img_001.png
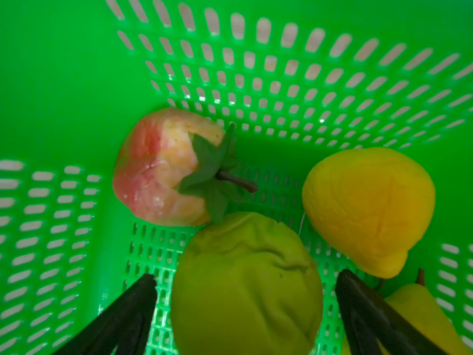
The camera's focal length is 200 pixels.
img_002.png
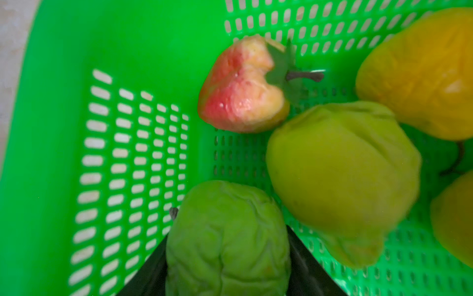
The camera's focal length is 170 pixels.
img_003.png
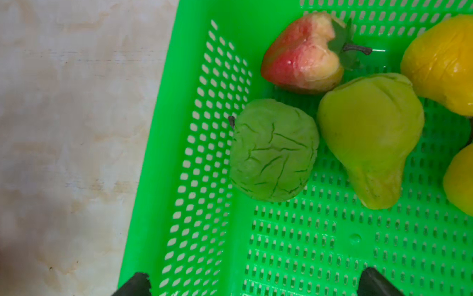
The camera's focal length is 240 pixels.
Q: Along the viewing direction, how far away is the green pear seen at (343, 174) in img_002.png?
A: 0.063 meters
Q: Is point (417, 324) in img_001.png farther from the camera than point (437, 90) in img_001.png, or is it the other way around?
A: point (417, 324) in img_001.png
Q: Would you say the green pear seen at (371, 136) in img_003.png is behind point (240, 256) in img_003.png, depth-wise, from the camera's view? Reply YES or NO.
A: NO
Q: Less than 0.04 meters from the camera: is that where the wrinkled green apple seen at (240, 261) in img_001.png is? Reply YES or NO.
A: NO
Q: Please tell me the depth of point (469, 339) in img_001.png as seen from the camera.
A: 0.097 meters
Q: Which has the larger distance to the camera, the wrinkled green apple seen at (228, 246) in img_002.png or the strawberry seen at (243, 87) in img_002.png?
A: the strawberry
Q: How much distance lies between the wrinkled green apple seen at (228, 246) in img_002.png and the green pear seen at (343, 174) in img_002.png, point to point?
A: 0.051 meters
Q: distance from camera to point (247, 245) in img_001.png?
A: 0.083 meters
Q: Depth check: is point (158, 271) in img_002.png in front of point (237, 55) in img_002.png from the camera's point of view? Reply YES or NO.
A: YES
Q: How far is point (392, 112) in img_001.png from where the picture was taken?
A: 0.075 meters
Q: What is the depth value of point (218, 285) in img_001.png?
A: 0.073 meters
